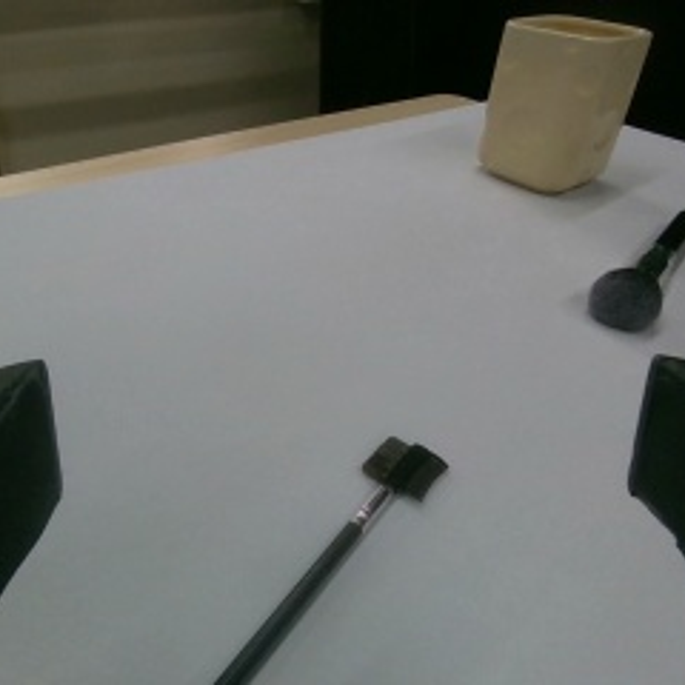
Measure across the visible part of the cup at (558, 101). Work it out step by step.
Physical size ≈ 9.6 cm
Opposite edges: (493, 85), (623, 118)
Size in the image = √((623 - 493)² + (118 - 85)²) = 134 px
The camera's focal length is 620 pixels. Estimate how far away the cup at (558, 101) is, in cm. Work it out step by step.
Distance from the camera = focal length · physical size / size in the image = 620 · 9.6 / 134 = 44.4 cm
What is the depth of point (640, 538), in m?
0.216
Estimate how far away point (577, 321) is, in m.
0.327
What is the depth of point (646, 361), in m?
0.300
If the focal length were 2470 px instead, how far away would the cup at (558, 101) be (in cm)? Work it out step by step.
Distance from the camera = focal length · physical size / size in the image = 2470 · 9.6 / 134 = 177.0 cm
